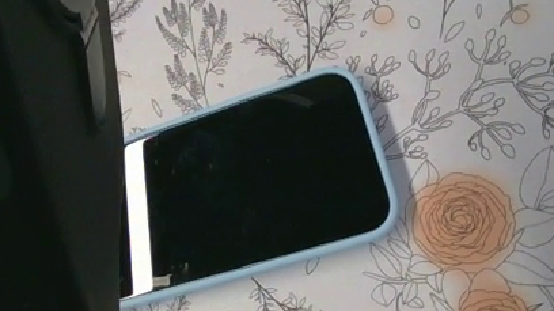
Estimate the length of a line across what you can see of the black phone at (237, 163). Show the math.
True span ~ 7.3 cm
Opposite edges: (221, 107), (267, 268)
Apparent span = sqrt((267 - 221)**2 + (268 - 107)**2) = 167 px
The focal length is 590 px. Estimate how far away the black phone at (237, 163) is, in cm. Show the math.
Distance from the camera = focal length * true span / apparent span = 590 * 7.3 / 167 = 25.8 cm
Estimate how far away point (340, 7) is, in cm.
26.3
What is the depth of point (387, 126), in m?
0.25
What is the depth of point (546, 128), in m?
0.23
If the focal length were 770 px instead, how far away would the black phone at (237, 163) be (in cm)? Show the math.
Distance from the camera = focal length * true span / apparent span = 770 * 7.3 / 167 = 33.7 cm
